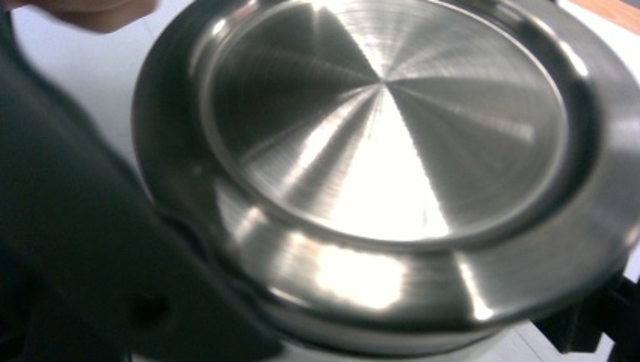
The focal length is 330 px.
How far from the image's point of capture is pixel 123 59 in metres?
0.279

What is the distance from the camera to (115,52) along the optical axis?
28.3 cm

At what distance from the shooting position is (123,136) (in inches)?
9.10

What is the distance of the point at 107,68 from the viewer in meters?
0.272

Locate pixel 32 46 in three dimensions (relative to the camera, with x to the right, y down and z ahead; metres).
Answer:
(-0.250, -0.117, 0.284)

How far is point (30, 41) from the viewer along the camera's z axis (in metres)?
0.287

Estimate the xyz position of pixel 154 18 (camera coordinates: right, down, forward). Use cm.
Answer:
(-15.9, -15.6, 31.4)

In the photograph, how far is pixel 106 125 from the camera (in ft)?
0.776

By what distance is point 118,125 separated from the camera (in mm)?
237

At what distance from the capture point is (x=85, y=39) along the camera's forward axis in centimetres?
29.2

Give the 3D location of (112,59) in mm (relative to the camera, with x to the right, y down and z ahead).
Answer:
(-177, -104, 278)

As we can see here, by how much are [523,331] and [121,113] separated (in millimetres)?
289

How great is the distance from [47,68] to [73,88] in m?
0.038

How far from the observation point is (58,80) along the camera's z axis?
264 mm
